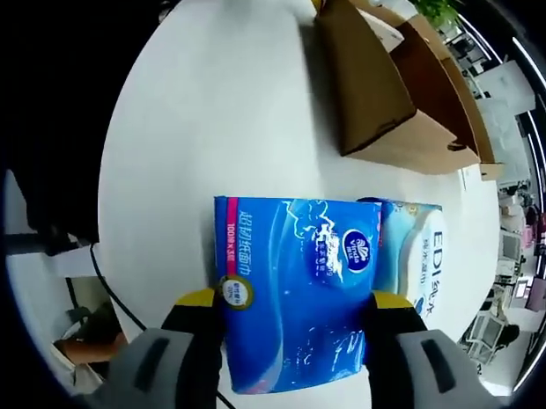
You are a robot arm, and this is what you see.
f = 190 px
Q: The paler pack located at (x=414, y=251) nearer to the lens than the spot at pixel (x=217, y=95)?
A: Yes.
Q: I'd like the distance from the camera to the blue soft tissue pack located at (x=294, y=276).
A: Roughly 0.080 m.
Q: What depth would a depth sensor at the camera report for the spot at pixel (x=143, y=135)?
A: Roughly 0.130 m.
